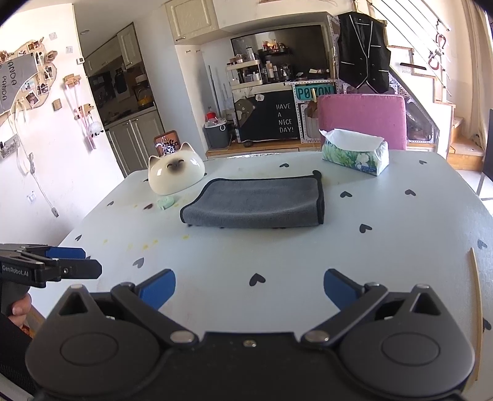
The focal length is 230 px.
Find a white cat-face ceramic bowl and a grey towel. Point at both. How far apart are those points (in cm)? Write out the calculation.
White cat-face ceramic bowl: pixel (175, 171), depth ≈ 60.5 cm
Grey towel: pixel (271, 202), depth ≈ 48.2 cm
Difference in the image plane ≈ 26.9 cm
Depth difference = 60.5 − 48.2 = 12.3 cm
Straight-line distance = √(difference in the image plane² + depth difference²) = √(26.9² + 12.3²) = 29.6 cm
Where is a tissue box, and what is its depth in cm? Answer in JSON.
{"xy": [356, 150], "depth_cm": 48.6}
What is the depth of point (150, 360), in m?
0.04
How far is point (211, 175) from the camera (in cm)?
67.5
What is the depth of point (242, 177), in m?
0.62
